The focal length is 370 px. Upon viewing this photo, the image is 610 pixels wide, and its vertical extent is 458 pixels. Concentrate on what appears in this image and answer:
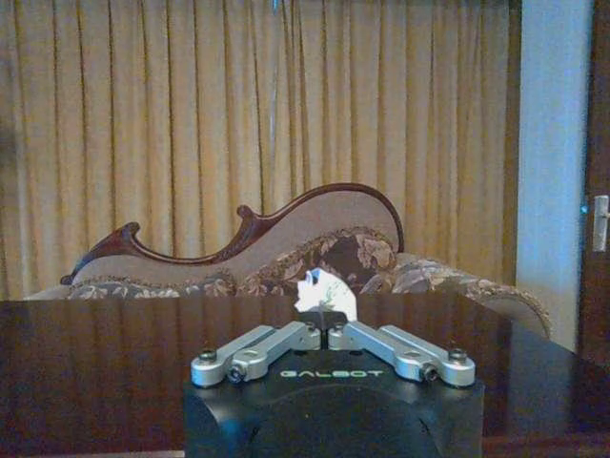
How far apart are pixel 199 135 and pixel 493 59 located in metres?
1.988

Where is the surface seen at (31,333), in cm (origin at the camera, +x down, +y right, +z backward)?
(14.8, -38.9, -53.4)

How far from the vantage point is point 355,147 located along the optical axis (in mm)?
2437

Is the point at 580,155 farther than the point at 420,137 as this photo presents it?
No

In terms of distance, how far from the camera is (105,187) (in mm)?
2318

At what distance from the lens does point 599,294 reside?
1574mm

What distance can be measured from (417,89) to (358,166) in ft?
2.093

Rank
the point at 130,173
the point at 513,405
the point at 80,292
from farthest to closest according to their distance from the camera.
1. the point at 130,173
2. the point at 80,292
3. the point at 513,405

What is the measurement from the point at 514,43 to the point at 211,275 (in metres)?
2.431

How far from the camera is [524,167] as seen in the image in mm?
2043

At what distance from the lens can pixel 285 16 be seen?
234.3cm

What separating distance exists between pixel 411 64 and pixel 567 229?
54.62 inches

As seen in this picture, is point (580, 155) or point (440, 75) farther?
point (440, 75)

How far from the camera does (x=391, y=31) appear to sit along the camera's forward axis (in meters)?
2.396

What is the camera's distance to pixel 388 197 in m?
2.466

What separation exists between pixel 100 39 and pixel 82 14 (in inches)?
6.96

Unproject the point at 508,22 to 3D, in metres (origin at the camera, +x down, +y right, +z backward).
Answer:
(-1.379, 1.368, -2.430)

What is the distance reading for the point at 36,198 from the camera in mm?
2301

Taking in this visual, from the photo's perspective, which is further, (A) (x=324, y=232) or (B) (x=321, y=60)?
(B) (x=321, y=60)

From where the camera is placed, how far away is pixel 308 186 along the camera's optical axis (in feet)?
7.941

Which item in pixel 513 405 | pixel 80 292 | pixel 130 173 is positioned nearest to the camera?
pixel 513 405

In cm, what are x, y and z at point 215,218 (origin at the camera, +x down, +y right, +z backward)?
(-8.1, -54.3, -238.7)

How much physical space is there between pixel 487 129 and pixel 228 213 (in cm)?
180.9
